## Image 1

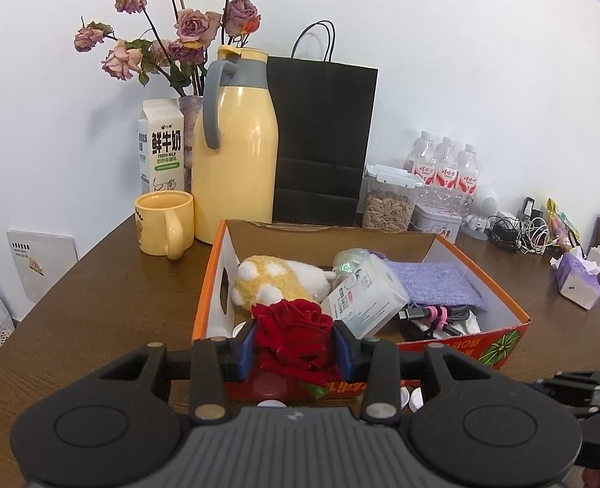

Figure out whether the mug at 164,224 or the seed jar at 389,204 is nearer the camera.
the mug
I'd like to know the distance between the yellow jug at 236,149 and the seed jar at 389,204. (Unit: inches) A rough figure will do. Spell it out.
twelve inches
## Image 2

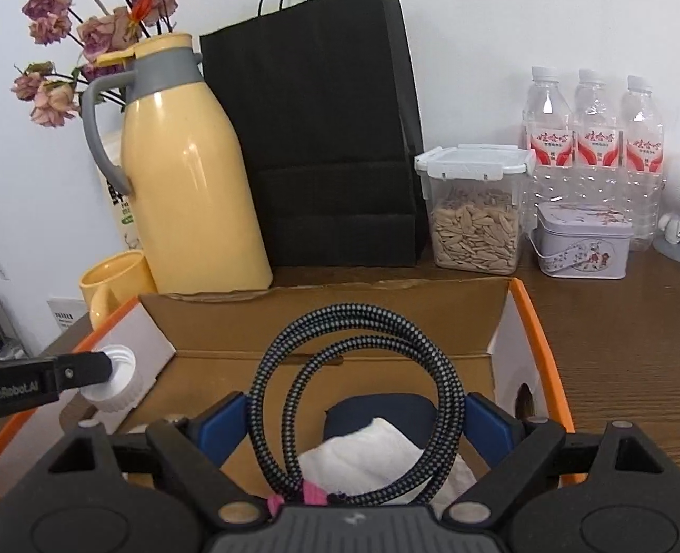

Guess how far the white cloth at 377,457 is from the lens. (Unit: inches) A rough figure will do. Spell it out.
seven inches
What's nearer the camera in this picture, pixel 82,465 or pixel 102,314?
pixel 82,465
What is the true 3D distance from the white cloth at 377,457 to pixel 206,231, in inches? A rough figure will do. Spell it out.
eleven inches
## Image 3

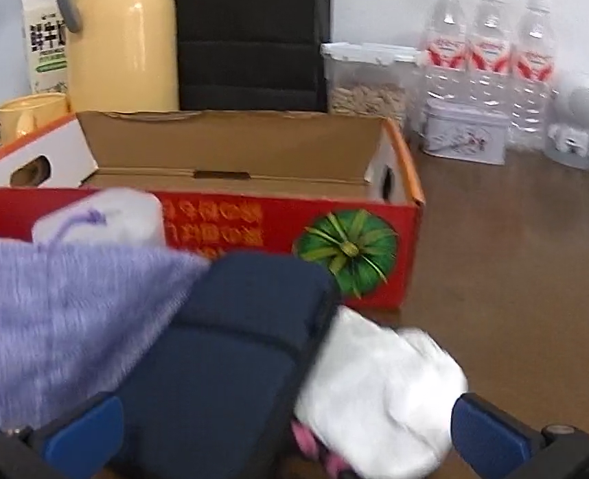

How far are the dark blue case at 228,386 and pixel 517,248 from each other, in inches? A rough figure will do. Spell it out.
twelve inches
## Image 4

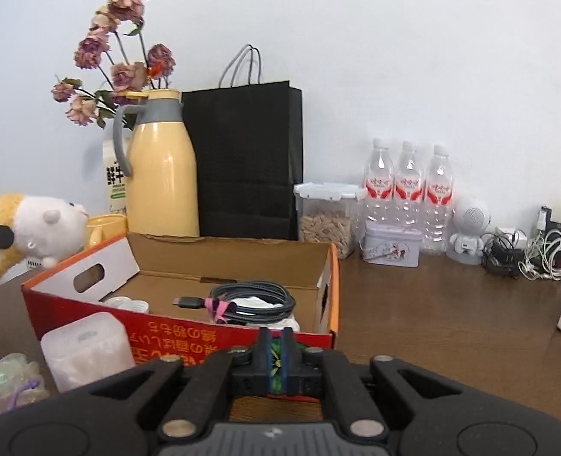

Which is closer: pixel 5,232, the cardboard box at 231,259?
pixel 5,232
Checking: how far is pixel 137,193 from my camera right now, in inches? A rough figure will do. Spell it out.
twenty inches
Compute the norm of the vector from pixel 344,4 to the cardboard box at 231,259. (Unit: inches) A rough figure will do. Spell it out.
twenty-four inches
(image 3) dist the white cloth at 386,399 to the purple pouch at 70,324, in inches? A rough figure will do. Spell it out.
five inches
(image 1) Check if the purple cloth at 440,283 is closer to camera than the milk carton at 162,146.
yes
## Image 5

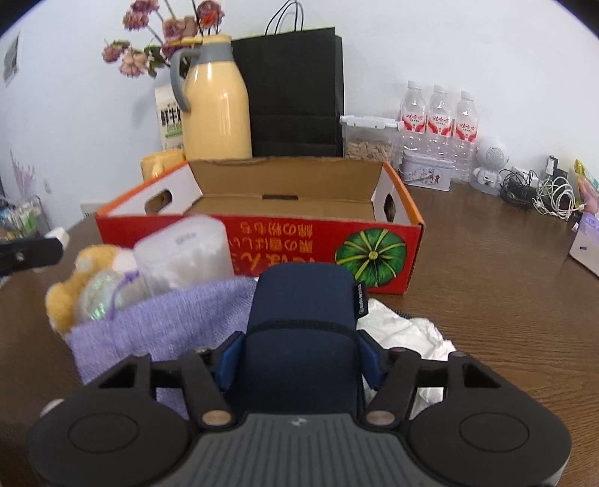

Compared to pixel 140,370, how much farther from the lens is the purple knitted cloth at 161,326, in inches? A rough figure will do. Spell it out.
three inches
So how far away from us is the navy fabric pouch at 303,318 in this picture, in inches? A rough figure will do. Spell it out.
five inches
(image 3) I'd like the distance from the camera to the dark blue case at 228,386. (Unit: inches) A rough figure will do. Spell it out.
seven inches
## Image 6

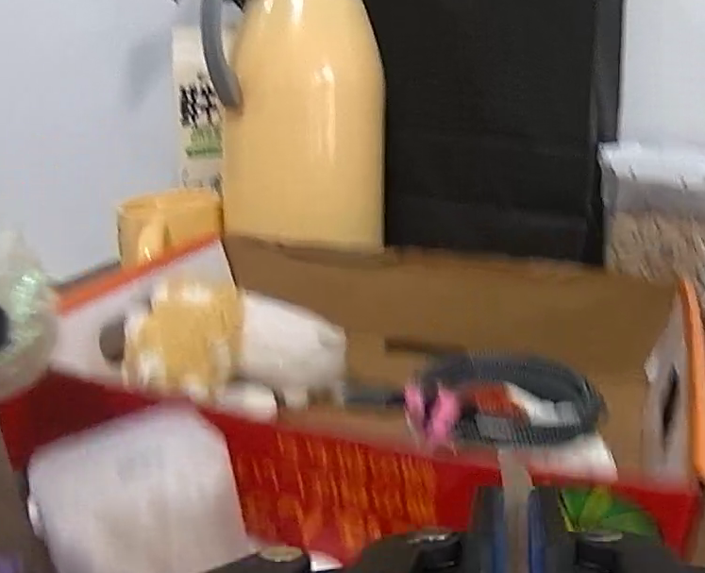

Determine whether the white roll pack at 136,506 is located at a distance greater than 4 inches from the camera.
yes
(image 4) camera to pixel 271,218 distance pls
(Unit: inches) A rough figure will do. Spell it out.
twenty-four inches
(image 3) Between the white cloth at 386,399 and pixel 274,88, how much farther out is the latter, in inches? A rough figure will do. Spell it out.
eighteen inches
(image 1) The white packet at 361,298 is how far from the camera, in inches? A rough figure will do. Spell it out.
ten inches
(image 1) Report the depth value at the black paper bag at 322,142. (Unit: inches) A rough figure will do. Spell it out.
twenty-one inches
